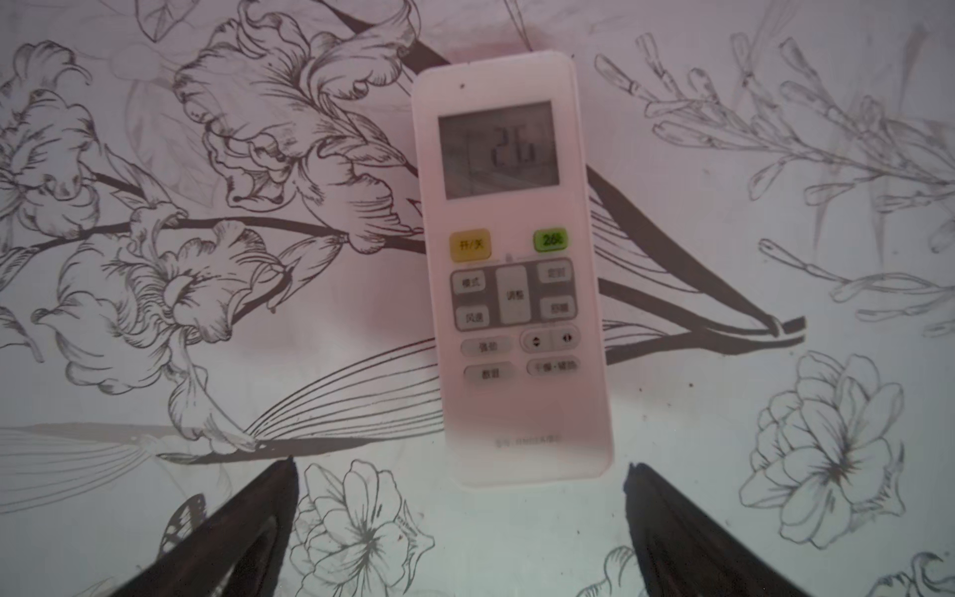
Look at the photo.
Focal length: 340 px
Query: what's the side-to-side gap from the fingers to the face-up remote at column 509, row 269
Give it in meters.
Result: 0.018 to the right
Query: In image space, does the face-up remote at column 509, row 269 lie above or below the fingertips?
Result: above
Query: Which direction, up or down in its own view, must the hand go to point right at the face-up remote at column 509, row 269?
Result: up
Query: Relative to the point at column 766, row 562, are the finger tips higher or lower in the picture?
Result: higher
